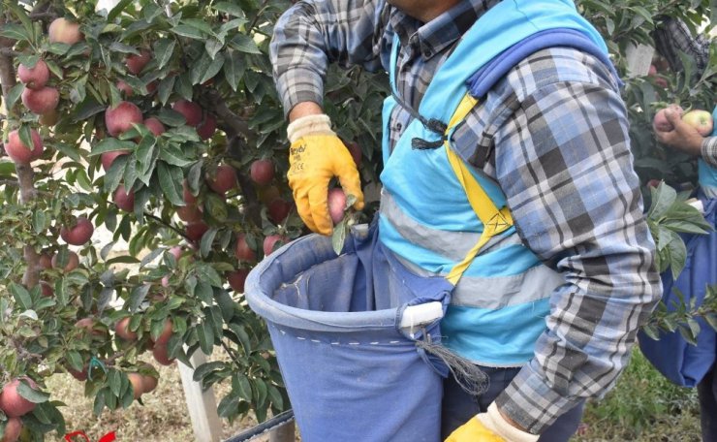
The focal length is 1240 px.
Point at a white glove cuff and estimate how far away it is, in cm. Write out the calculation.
Position in the image: (309, 127)
Edge pixels: (286, 132), (330, 122)
Apparent span = √((330 - 286)² + (132 - 122)²) = 45 px
Actual span ≈ 7.4 cm
Depth = focal length · actual span / apparent span = 1240 · 7.4 / 45 = 203.9 cm
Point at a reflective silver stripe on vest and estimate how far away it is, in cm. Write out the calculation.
Position in the image: (498, 287)
Edge pixels: (393, 254), (564, 283)
Apparent span = √((564 - 393)² + (283 - 254)²) = 173 px
Actual span ≈ 24.4 cm
Depth = focal length · actual span / apparent span = 1240 · 24.4 / 173 = 174.9 cm
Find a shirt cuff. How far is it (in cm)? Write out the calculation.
Position in the image: (533, 401)
Edge pixels: (501, 393), (569, 410)
Apparent span = √((569 - 501)² + (410 - 393)²) = 70 px
Actual span ≈ 9.5 cm
Depth = focal length · actual span / apparent span = 1240 · 9.5 / 70 = 168.3 cm
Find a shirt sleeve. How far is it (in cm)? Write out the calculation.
Position in the image: (576, 241)
Edge pixels: (574, 81), (579, 401)
Apparent span = √((579 - 574)² + (401 - 81)²) = 320 px
Actual span ≈ 41.4 cm
Depth = focal length · actual span / apparent span = 1240 · 41.4 / 320 = 160.4 cm
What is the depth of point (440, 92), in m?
1.698
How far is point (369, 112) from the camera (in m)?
2.350
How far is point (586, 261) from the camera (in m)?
1.608
